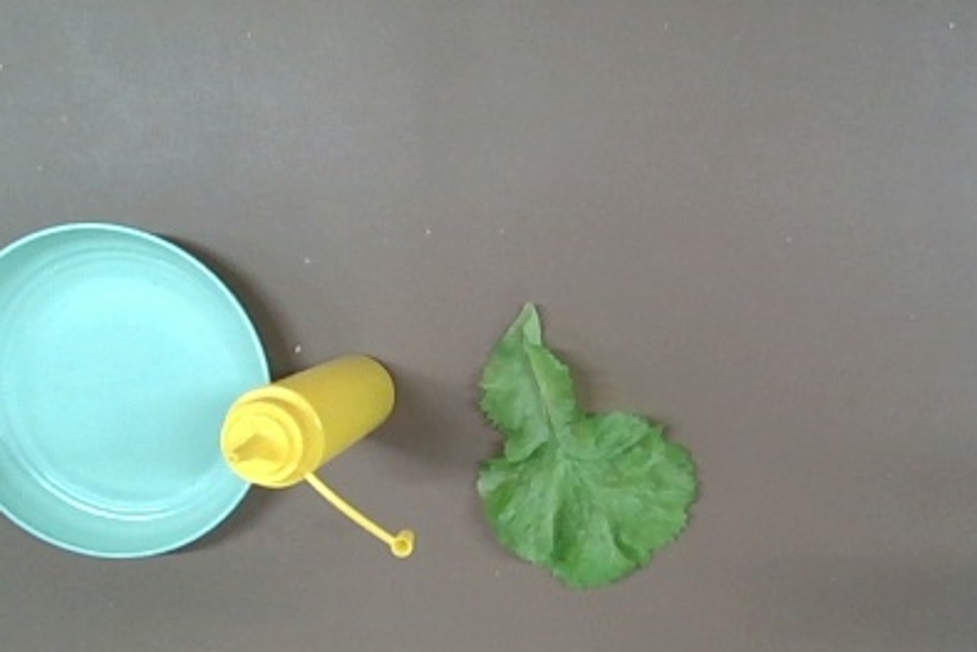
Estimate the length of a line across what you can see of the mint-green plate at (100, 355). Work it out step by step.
True size ≈ 19.7 cm
Edges: (69, 548), (129, 229)
Apparent size = √((129 − 69)² + (548 − 229)²) = 325 px
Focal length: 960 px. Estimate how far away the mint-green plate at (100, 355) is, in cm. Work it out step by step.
Distance = focal length × true size / apparent size = 960 × 19.7 / 325 = 58.2 cm
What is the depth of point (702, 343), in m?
0.565
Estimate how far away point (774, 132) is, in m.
0.544
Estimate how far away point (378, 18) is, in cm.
54.2
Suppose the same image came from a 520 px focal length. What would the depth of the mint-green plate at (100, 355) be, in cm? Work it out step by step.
Distance = focal length × true size / apparent size = 520 × 19.7 / 325 = 31.5 cm
